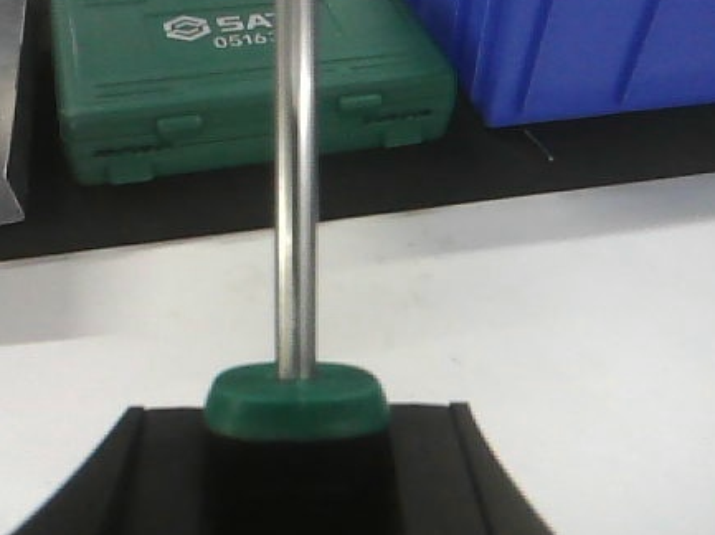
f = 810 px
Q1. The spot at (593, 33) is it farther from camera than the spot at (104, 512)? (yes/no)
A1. Yes

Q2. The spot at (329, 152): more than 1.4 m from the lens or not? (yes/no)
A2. No

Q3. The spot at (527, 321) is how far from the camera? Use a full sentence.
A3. In this image, the depth of the spot at (527, 321) is roughly 0.659 m.

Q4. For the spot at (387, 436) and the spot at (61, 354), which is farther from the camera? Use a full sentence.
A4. Ranking the spot at (387, 436) and the spot at (61, 354) by depth, the farther comes out as the spot at (61, 354).

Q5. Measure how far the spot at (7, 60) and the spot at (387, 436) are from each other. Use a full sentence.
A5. The segment joining the spot at (7, 60) and the spot at (387, 436) has a length of 0.751 m.

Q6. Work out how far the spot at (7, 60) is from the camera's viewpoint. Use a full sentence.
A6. By my estimate, the spot at (7, 60) is 0.740 m from the camera.

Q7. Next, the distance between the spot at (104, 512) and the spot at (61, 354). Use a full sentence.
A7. From the spot at (104, 512) to the spot at (61, 354) it is 0.551 m.

